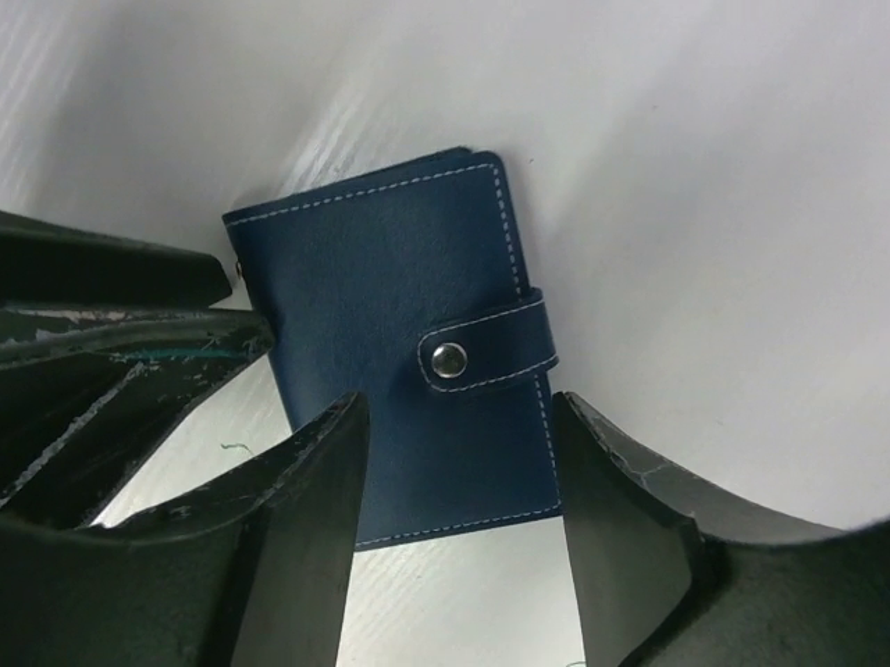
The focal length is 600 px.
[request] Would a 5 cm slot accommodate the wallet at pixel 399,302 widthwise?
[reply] no
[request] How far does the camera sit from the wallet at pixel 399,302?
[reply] 16.7 cm or so.
